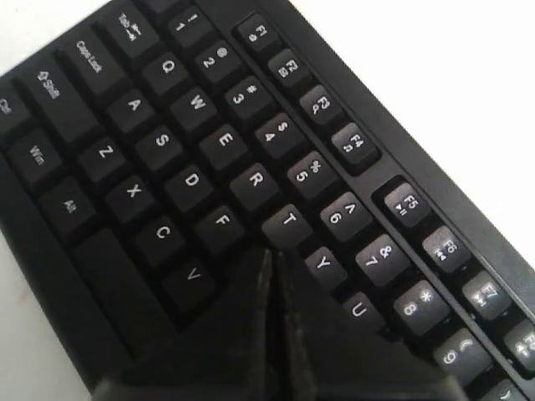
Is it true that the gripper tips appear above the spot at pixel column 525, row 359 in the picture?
yes
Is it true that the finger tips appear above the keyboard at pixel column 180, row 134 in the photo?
no
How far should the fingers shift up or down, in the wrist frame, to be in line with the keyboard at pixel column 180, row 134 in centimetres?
up 3.7
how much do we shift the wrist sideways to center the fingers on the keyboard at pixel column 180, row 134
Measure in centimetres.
left 3.3
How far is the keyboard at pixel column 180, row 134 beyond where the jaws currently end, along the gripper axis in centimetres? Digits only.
5.1
